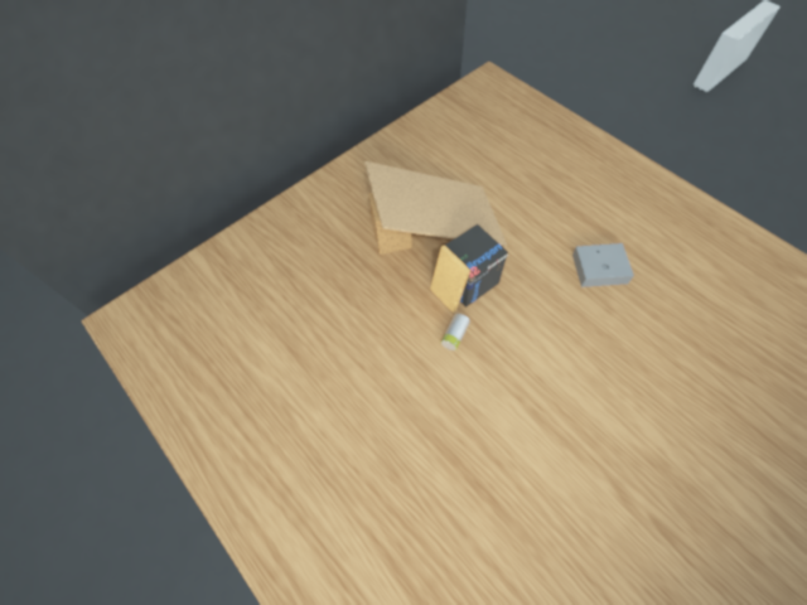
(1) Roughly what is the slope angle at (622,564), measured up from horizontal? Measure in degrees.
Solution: 0°.
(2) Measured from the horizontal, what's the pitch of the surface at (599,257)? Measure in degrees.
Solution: 1°.
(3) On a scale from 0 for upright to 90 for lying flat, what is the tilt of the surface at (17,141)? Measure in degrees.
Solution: 0°.
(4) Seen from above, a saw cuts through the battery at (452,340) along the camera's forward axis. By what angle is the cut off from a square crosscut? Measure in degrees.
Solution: 63°.
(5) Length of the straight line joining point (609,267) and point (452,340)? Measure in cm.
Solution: 28.2 centimetres.
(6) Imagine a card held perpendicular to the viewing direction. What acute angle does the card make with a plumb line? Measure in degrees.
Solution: 61°.
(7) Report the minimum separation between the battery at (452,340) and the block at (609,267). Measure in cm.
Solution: 19.5 centimetres.
